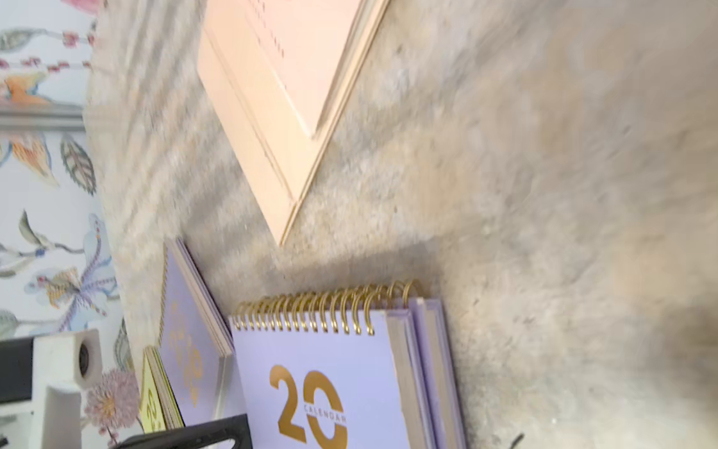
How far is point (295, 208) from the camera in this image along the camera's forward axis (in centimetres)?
24.1

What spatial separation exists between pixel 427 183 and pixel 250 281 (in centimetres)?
18.1

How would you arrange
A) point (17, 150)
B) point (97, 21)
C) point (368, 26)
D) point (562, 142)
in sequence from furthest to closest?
point (17, 150) > point (97, 21) > point (368, 26) > point (562, 142)

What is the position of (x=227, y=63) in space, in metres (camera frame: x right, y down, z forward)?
(-0.079, -0.091, 0.284)

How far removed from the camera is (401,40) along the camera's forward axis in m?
0.167

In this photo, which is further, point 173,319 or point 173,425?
point 173,425

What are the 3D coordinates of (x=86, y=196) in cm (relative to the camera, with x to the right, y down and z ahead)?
(-46.4, -4.1, 80.4)

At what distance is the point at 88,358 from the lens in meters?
0.264

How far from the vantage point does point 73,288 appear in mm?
756

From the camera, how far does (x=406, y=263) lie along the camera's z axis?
176mm

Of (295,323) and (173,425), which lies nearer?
(295,323)

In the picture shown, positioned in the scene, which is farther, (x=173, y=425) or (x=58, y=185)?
(x=58, y=185)

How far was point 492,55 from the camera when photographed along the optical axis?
134 mm

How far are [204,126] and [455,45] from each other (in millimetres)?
245

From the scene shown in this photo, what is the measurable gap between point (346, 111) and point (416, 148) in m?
0.047

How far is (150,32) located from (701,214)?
446 mm

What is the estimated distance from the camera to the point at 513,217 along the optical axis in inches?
5.24

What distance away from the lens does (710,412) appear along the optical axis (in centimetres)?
9.3

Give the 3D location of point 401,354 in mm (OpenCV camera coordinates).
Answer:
(15, 42, 147)

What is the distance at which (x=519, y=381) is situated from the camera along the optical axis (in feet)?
0.448

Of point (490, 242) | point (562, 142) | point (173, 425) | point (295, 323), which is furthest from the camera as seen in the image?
point (173, 425)

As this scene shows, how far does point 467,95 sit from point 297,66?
91mm
